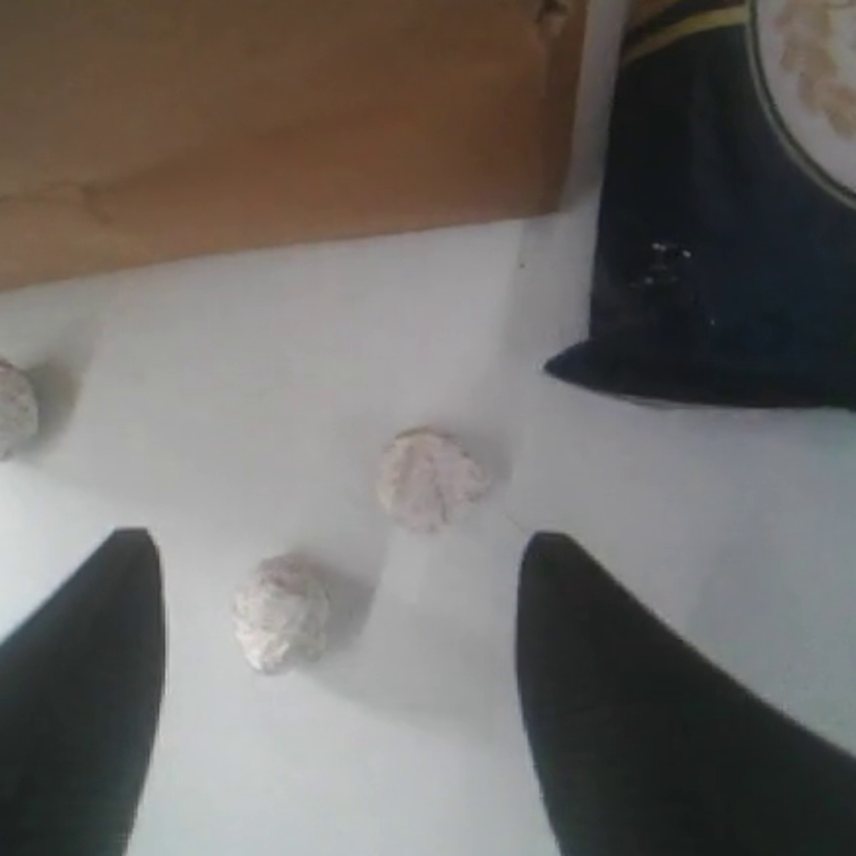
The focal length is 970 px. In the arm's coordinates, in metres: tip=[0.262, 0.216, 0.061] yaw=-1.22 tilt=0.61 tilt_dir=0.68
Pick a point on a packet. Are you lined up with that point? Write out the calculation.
Packet: at (780, 203)
Where the gripper would land, going straight down: (403, 631)
Offset right in the image ~ 0.062 m
Offset up in the image ~ 0.067 m
Image right, in the arm's axes = (cos(yaw), sin(yaw)) = (cos(-1.22), sin(-1.22)) = (0.344, -0.939)
Image up, in the arm's axes = (-sin(yaw), cos(yaw)) = (0.939, 0.344)
Move = offset right * image right + offset up * image up = 0.062 * (0.344, -0.939) + 0.067 * (0.939, 0.344) = (0.084, -0.035) m
Target = tip + move = (0.262, 0.216) + (0.084, -0.035) = (0.346, 0.181) m
Distance to move = sqrt(0.084**2 + (-0.035)**2) = 0.091 m
Lined up (within 0.02 m)? 0.091 >= 0.02, so no
